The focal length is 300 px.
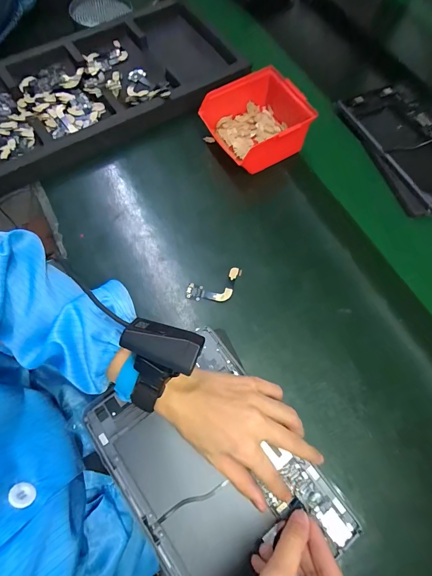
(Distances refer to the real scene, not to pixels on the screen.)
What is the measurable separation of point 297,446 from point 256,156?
361mm

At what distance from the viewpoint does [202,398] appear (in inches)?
11.29

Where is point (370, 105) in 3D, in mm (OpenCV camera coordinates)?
(263, -312, 510)

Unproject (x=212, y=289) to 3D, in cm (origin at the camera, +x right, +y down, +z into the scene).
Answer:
(-0.5, 0.2, 39.0)

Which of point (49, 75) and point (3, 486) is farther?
point (49, 75)

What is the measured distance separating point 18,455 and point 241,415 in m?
0.204

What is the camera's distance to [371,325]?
1.263ft

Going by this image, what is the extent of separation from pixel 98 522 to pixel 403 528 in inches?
13.56

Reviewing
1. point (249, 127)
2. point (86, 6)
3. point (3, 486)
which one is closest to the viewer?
point (3, 486)

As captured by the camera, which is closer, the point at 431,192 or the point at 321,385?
the point at 321,385

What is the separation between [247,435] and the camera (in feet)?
0.865

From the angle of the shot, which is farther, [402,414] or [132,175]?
[132,175]

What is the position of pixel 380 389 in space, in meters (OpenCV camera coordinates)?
(0.195, 0.120, 0.355)

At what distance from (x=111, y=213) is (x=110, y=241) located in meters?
0.045

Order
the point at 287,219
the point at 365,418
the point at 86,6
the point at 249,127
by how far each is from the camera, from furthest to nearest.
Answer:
the point at 86,6 → the point at 249,127 → the point at 287,219 → the point at 365,418

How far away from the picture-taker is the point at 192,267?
39.9cm

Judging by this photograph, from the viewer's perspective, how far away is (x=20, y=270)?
0.288m

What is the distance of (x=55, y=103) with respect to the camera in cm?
46.3

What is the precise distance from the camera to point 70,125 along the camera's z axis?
0.462 meters

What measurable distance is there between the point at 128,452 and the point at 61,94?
20.61 inches

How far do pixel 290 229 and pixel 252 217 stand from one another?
5.6 cm

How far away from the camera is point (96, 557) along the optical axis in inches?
14.04

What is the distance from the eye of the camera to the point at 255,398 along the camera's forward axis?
28.8 cm
